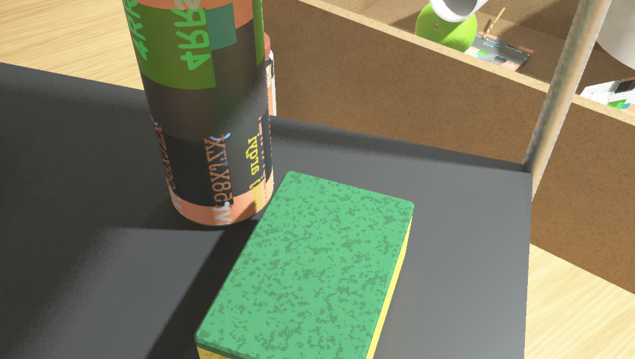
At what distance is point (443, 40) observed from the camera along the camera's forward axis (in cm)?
73.7

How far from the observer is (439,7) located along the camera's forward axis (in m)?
0.708

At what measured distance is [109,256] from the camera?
277 mm

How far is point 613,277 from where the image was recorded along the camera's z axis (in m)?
0.541

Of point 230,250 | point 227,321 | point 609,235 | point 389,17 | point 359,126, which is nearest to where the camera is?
point 227,321

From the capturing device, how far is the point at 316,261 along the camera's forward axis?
0.230 meters

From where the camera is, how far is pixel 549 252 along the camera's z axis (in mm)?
571

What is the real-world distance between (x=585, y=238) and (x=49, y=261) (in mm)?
454

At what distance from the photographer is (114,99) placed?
14.25 inches

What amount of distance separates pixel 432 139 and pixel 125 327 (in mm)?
396

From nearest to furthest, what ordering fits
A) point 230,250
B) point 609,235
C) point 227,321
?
point 227,321 < point 230,250 < point 609,235

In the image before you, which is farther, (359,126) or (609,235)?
(359,126)

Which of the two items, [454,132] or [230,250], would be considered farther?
[454,132]

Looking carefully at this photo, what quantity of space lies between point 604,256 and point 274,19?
0.398 meters

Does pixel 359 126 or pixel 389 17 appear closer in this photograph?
pixel 359 126

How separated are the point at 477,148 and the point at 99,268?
0.382m

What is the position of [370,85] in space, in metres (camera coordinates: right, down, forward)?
(0.053, -0.095, 0.586)

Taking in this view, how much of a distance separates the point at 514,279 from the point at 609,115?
248 mm

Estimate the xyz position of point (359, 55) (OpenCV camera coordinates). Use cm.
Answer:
(4.1, -12.2, 57.2)

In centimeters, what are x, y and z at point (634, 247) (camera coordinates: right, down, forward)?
(27.6, 5.9, 50.8)

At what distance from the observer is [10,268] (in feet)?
0.889

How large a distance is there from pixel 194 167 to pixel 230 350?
3.46 inches

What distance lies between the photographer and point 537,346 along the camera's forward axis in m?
0.499
